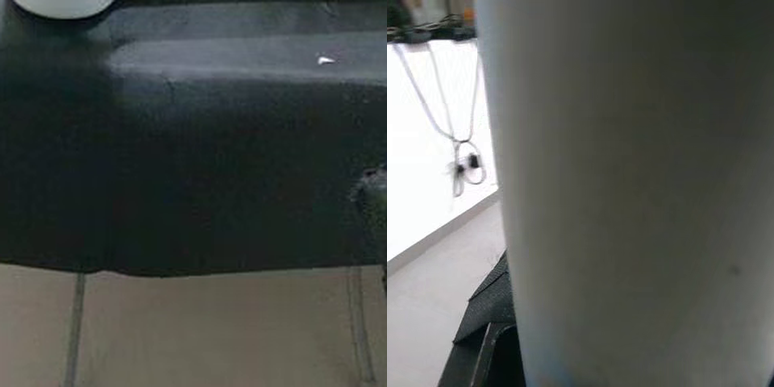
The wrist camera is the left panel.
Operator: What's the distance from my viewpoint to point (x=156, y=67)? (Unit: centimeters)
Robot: 25.9cm
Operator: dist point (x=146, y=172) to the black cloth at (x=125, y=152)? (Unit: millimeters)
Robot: 13mm
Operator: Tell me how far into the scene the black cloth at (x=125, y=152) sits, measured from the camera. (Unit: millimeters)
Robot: 263mm
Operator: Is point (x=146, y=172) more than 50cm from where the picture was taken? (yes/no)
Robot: No
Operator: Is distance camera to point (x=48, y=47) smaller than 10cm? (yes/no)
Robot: No
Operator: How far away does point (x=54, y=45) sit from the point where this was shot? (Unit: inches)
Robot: 10.1in
